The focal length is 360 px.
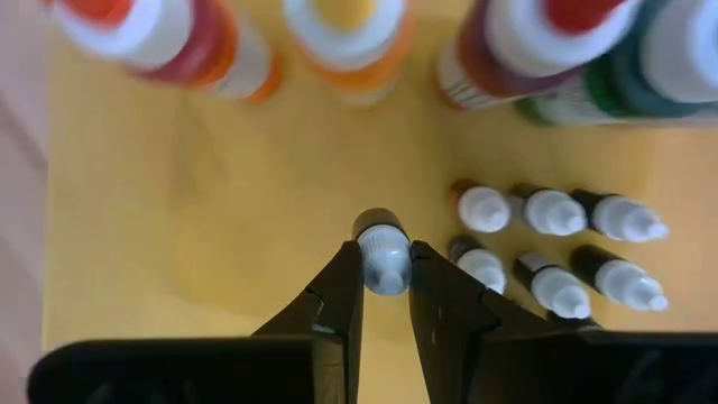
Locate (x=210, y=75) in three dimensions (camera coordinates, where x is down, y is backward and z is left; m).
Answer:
(-0.040, -0.114, 0.046)

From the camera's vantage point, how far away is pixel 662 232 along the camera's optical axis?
13.2 centimetres

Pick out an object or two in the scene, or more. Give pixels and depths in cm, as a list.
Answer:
- small white-capped food coloring bottle [384,260]: 9.8 cm
- yellow tray [226,226]: 19.2 cm

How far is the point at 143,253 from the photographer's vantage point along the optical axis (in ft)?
0.645

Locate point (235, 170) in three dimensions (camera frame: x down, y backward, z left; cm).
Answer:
(-1.6, -18.6, 6.2)

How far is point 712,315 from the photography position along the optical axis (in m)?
0.187

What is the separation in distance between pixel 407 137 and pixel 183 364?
0.516 feet

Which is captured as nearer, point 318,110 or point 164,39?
point 164,39

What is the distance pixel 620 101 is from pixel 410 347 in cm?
15.1

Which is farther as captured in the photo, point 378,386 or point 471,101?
point 378,386

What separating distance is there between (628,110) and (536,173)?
2.96 inches

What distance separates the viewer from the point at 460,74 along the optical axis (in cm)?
12.1

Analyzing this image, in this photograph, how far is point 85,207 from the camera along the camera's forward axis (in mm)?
194

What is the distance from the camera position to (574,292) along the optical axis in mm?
144

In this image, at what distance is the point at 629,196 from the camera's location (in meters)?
0.178

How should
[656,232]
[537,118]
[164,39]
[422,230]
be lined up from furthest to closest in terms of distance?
[422,230] > [537,118] > [656,232] > [164,39]

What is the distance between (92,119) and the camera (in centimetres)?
18.5

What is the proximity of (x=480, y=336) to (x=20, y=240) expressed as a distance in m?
0.249
